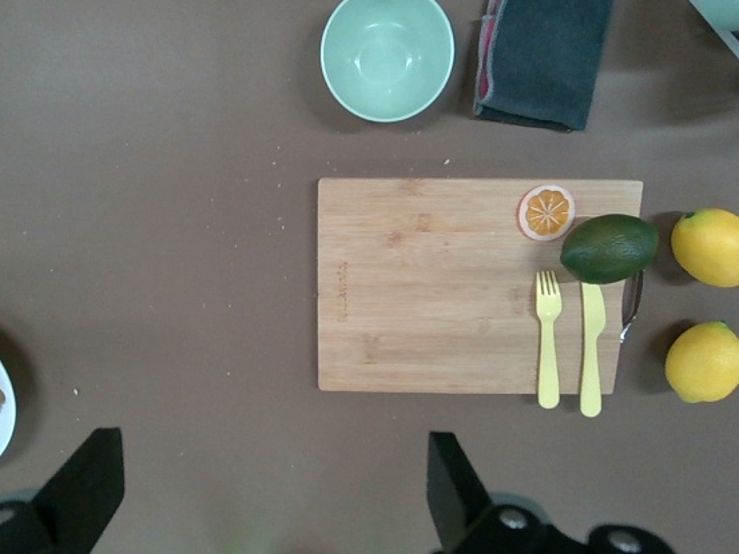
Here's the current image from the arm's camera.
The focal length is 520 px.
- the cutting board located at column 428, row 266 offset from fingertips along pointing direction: 38 cm.
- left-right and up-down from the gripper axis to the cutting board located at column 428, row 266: Right by 13 cm, up by 0 cm.
